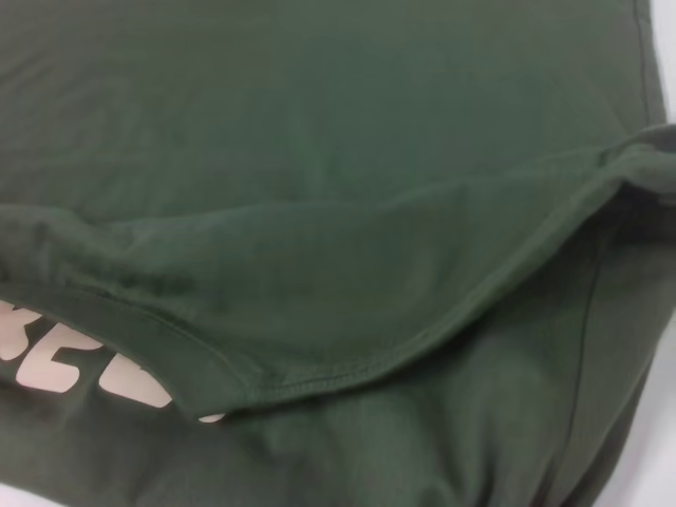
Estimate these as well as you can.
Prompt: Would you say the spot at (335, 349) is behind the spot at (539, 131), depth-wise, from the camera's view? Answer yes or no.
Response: No.

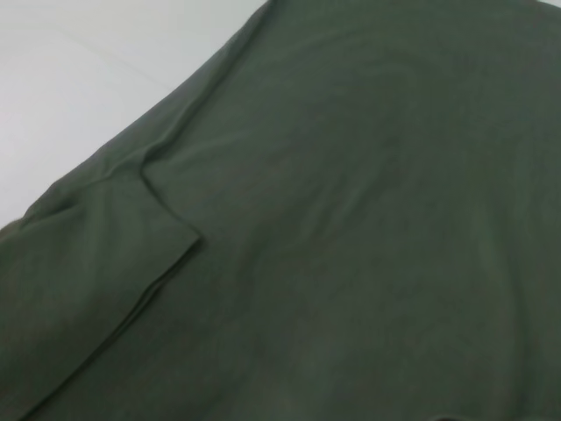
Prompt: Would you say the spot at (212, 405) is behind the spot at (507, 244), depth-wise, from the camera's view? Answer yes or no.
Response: No.

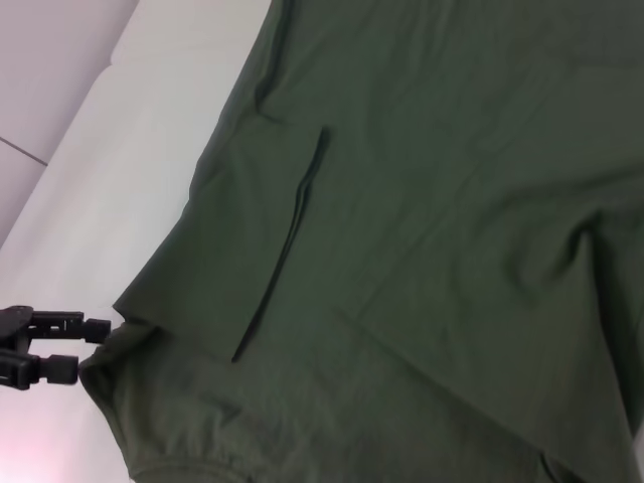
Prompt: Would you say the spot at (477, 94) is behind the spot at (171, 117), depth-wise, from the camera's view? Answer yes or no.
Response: No.

